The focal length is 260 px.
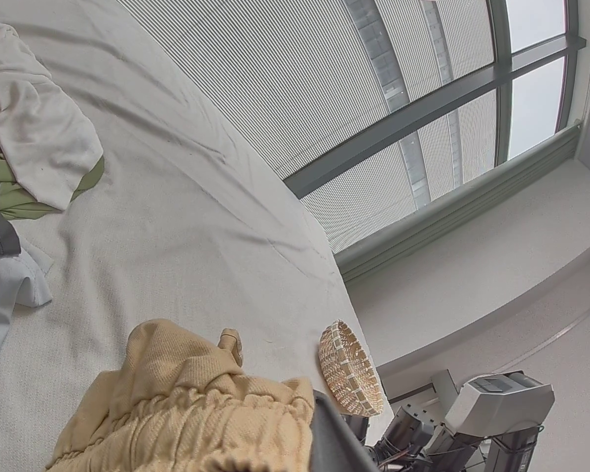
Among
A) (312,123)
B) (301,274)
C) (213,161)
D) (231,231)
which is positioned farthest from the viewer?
(312,123)

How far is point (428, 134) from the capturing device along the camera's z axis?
148.5cm

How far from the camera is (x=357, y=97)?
51.72 inches

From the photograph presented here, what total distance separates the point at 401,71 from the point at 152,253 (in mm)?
1539

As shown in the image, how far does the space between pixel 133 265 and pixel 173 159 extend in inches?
11.36

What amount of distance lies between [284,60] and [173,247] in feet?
3.636

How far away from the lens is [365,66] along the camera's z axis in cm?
119.0

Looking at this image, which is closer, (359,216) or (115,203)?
(115,203)

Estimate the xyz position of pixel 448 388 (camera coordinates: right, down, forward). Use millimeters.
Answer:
(1334, 1280, 1754)

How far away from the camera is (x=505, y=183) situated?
5.842 ft

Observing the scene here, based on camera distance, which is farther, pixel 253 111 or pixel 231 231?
pixel 253 111

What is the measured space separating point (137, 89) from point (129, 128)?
17.6cm

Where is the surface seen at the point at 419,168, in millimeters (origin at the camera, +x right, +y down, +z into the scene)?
(867, -480, 1668)

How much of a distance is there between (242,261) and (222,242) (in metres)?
0.063

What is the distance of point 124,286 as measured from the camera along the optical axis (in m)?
0.262

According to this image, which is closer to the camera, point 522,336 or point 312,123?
point 312,123

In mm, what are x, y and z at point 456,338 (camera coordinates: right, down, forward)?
(1406, 860, 1872)

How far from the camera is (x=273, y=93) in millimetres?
1185

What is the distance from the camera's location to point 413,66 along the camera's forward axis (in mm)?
1228

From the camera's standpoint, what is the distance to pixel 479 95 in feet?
4.172

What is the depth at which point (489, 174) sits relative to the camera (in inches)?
67.79

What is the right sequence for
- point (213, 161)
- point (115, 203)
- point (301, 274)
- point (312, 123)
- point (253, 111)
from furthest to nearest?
point (312, 123), point (253, 111), point (301, 274), point (213, 161), point (115, 203)

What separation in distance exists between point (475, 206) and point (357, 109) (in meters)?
1.355
